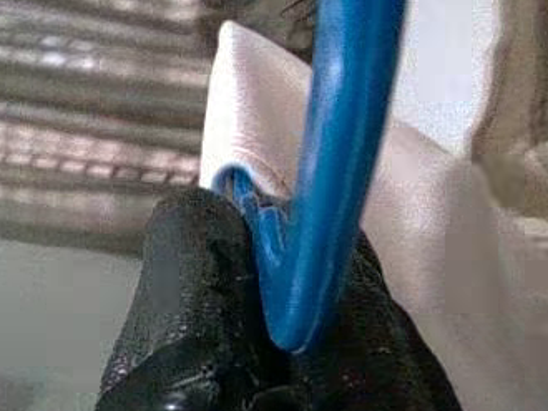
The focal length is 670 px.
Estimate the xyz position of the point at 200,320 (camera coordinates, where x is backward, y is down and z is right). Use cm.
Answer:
(-6.2, 1.1, -0.7)

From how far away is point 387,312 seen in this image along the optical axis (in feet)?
0.227

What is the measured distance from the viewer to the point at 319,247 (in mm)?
59

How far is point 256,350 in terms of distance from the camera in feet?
0.209

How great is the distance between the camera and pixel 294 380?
0.210ft

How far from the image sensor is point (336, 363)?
63mm

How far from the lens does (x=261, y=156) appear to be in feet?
0.329

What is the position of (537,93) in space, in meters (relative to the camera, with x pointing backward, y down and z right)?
(-0.270, -0.044, 0.102)

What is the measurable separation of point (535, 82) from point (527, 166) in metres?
0.033

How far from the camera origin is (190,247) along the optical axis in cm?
7.1

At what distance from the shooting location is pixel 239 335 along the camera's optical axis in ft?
0.207

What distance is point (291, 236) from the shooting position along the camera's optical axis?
61 mm

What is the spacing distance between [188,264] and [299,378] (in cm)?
1.6

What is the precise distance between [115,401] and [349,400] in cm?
2.1

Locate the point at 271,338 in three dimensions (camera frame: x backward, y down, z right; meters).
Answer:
(-0.066, 0.013, 0.000)
